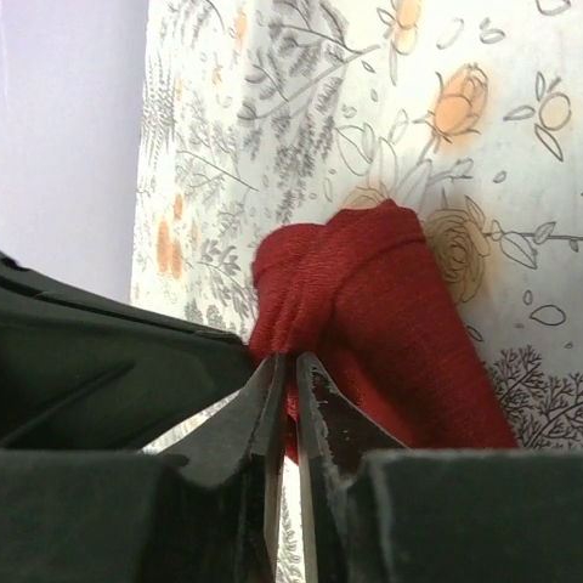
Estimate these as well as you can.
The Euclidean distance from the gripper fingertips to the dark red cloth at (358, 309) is 30 mm.
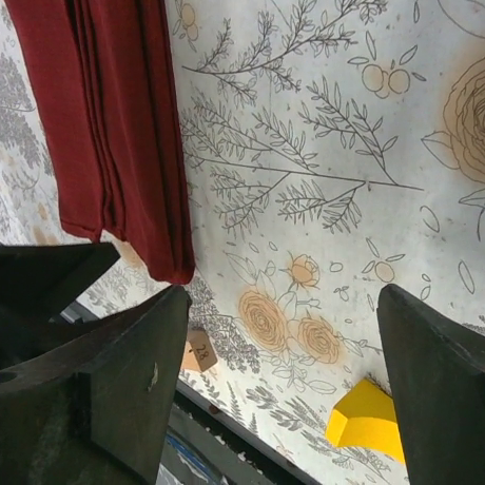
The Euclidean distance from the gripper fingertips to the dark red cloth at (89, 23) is 216 mm.
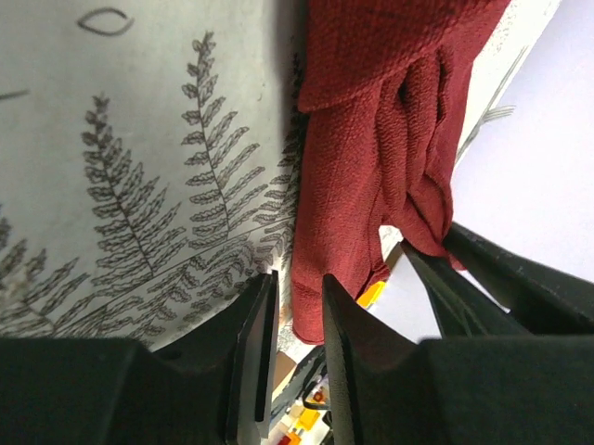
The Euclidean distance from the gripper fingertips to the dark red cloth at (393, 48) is 92 mm.
